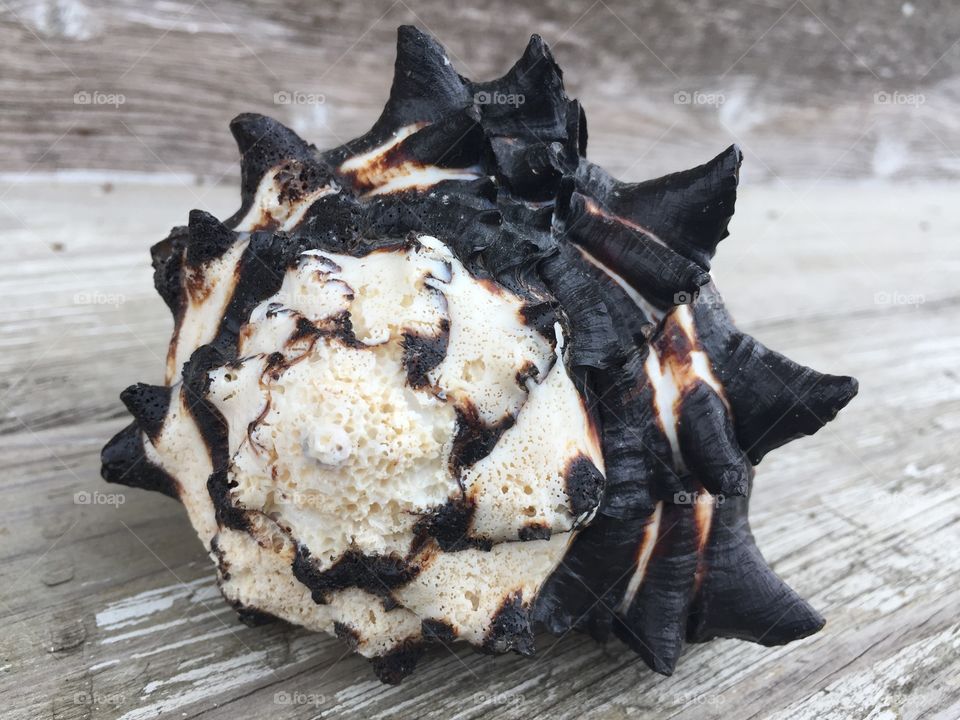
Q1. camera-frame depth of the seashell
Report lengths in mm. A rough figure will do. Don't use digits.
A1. One hundred thirty-two millimetres

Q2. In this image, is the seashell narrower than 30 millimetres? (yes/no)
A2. No

